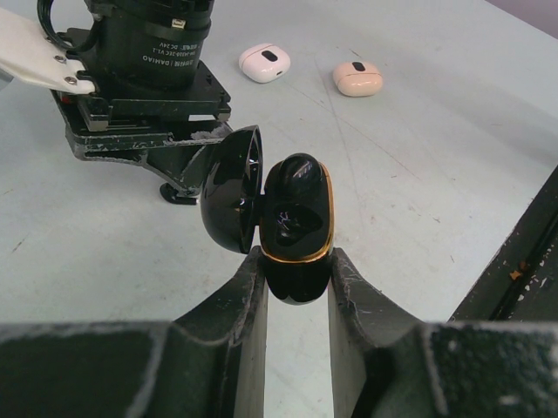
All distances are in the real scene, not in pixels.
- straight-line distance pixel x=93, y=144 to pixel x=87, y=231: 11 centimeters
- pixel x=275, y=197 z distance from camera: 12 centimeters
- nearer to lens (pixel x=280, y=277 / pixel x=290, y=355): pixel x=280, y=277
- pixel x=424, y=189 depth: 35 centimeters
